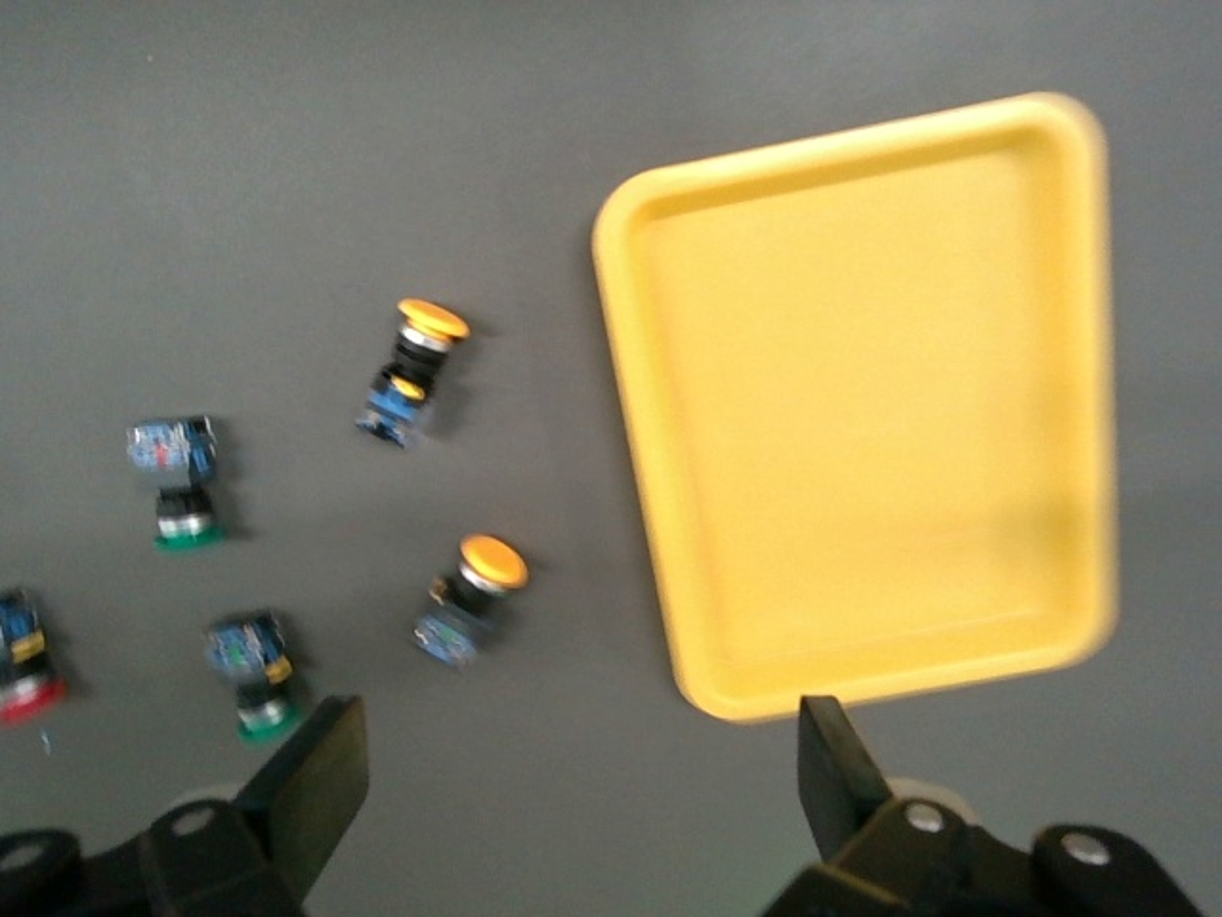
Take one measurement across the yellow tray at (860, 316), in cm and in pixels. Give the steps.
Actual span ~ 33.3 cm
Opposite edges: (835, 134), (943, 686)
Span in pixels = sqrt((943 - 835)**2 + (686 - 134)**2) = 562 px
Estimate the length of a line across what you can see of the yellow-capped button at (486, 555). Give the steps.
Actual span ~ 4.5 cm
Opposite edges: (465, 541), (525, 581)
Span in pixels = sqrt((525 - 465)**2 + (581 - 541)**2) = 72 px
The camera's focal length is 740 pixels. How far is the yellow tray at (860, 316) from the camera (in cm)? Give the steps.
Depth = focal length * actual span / span in pixels = 740 * 33.3 / 562 = 43.8 cm
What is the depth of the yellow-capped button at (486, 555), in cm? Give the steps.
Depth = focal length * actual span / span in pixels = 740 * 4.5 / 72 = 46.2 cm
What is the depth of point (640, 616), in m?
0.483
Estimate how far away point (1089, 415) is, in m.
0.419
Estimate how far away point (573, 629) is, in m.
0.487
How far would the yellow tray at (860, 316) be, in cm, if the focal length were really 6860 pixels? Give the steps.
Depth = focal length * actual span / span in pixels = 6860 * 33.3 / 562 = 406.5 cm
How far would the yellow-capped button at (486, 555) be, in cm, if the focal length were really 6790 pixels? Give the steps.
Depth = focal length * actual span / span in pixels = 6790 * 4.5 / 72 = 424.4 cm
